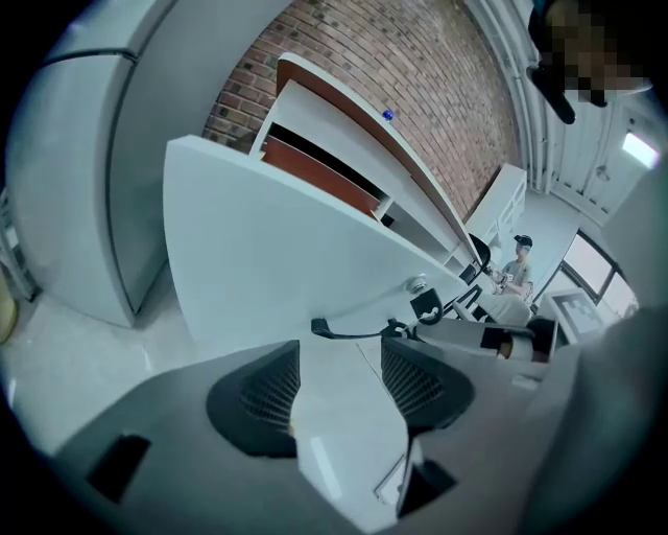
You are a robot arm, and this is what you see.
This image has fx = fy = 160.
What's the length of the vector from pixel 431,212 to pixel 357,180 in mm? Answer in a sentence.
It comes to 283 mm.
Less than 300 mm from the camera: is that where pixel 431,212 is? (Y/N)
N
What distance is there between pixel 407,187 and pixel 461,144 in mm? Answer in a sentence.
The distance is about 1148 mm.
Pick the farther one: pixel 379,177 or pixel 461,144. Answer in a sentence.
Pixel 461,144 is deeper.
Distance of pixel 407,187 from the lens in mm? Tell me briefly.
Close to 363 mm.
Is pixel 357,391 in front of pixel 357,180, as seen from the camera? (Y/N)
N
